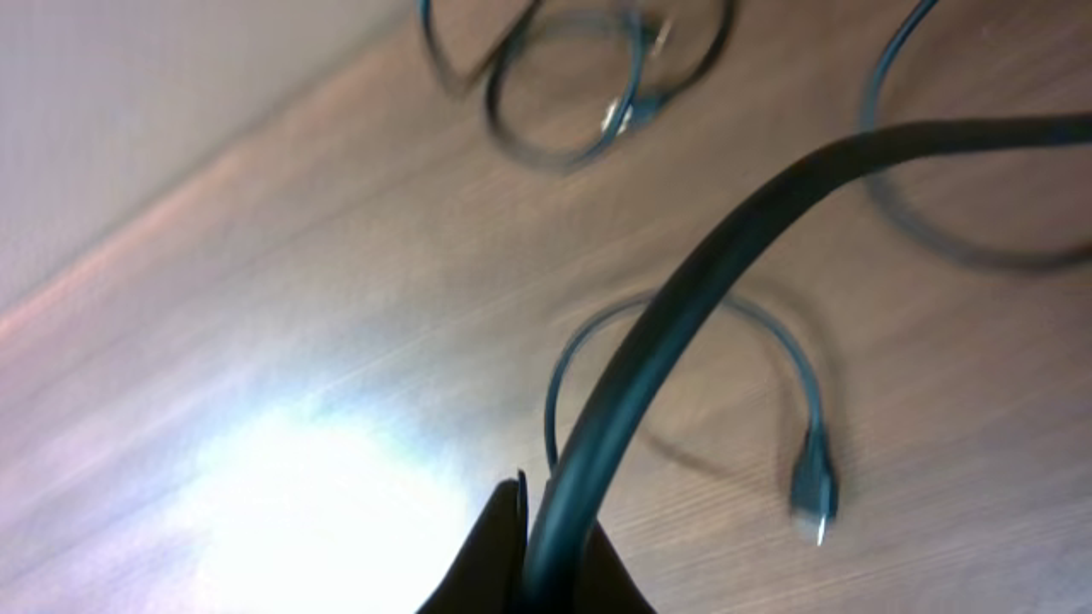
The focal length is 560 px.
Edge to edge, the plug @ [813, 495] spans 2 centimeters.
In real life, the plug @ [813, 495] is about 5 centimeters long.
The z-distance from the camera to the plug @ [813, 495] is 27 centimeters.
